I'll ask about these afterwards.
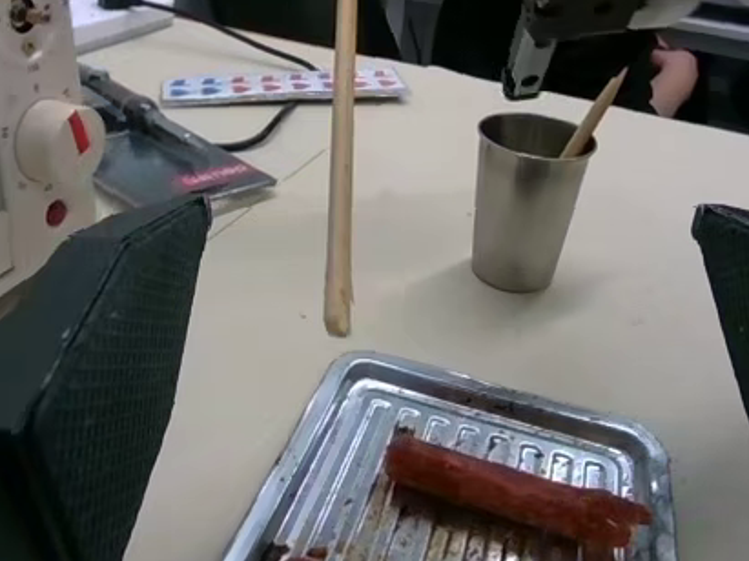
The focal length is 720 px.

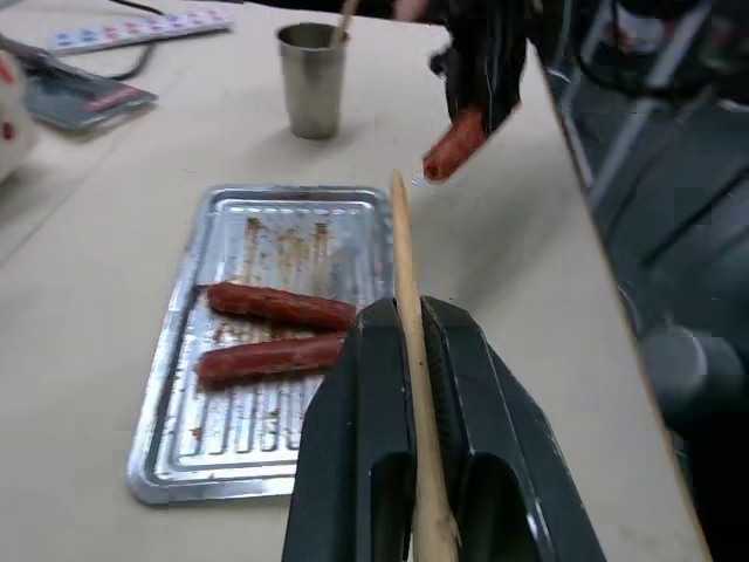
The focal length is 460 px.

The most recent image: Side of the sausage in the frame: left.
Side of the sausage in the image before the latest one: right.
